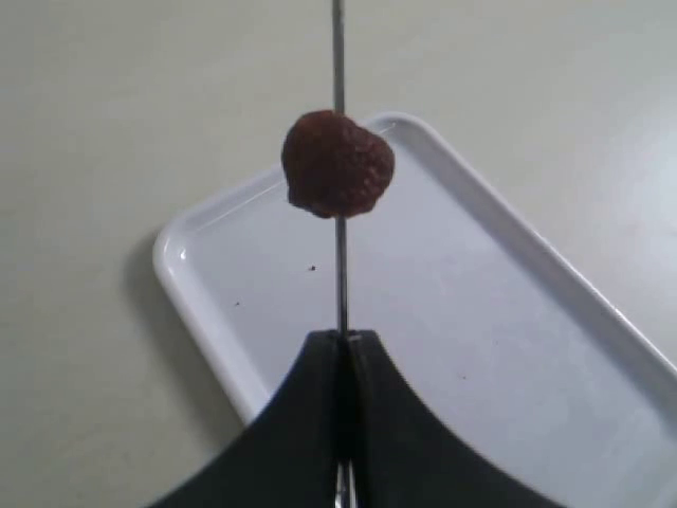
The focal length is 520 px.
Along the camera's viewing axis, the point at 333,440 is 78 mm out.
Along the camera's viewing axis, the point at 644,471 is 253 mm out.
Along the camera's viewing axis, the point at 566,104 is 378 mm out.
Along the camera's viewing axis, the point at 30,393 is 252 mm out.
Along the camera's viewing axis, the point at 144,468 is 239 mm out.
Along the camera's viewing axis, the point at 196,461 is 242 mm out.
